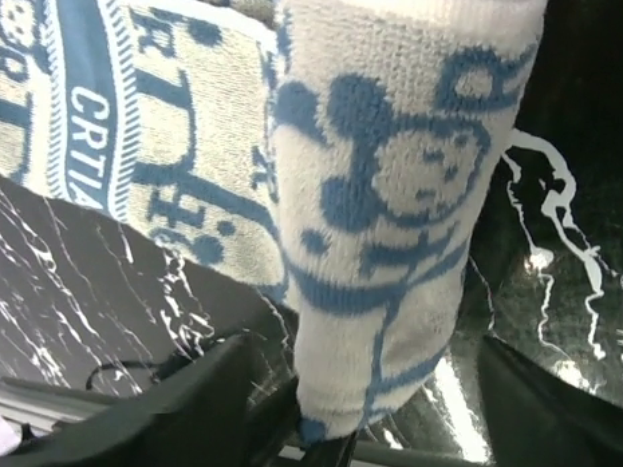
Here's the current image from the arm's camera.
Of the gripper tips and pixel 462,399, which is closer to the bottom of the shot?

Pixel 462,399.

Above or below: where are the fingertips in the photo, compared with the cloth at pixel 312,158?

Below.

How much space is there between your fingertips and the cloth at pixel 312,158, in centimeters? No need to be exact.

Approximately 6 cm.

